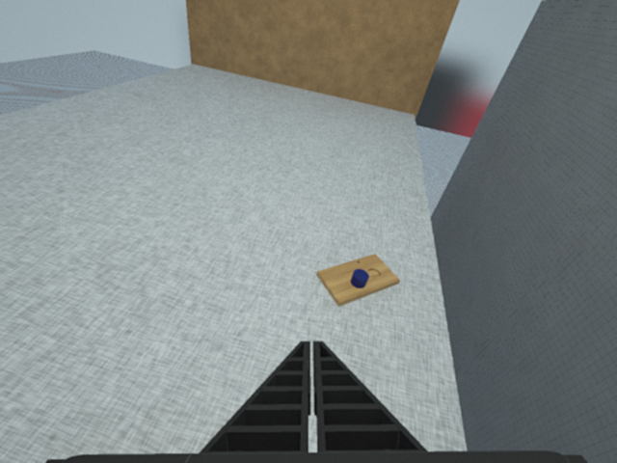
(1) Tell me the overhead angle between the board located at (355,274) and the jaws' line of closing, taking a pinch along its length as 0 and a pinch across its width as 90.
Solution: 28 degrees
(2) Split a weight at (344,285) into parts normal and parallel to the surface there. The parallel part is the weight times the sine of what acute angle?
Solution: 0 degrees
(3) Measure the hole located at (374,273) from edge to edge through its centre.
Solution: 0.9 inches
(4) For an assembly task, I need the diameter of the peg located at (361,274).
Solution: 1.0 inches
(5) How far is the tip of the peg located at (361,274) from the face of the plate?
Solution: 0.7 inches
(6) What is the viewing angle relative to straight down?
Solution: 51 degrees
